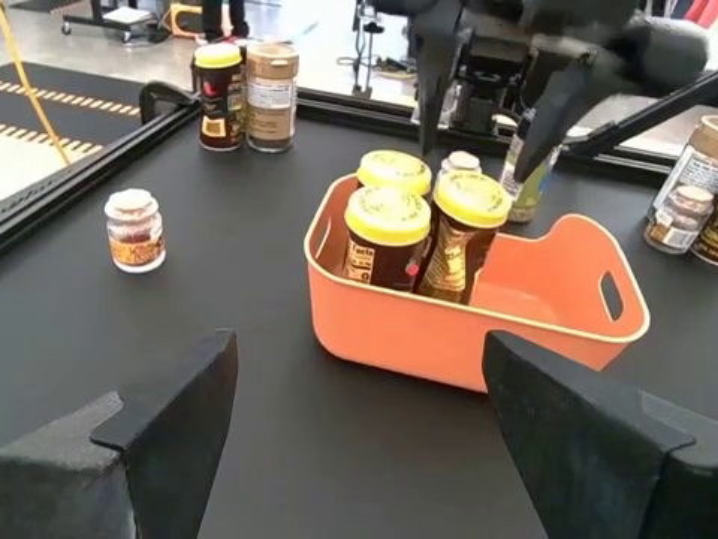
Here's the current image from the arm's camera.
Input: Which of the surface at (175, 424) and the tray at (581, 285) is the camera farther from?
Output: The tray at (581, 285) lies farther out.
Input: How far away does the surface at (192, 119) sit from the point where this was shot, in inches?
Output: About 24.5 inches.
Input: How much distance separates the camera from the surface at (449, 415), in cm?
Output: Somewhere near 31.3 centimeters.
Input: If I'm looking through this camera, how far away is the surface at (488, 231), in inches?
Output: Around 12.8 inches.
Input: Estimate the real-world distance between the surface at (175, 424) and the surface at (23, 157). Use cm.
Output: Somewhere around 266.5 centimeters.
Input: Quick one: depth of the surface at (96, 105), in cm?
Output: I'd say 271.7 centimeters.
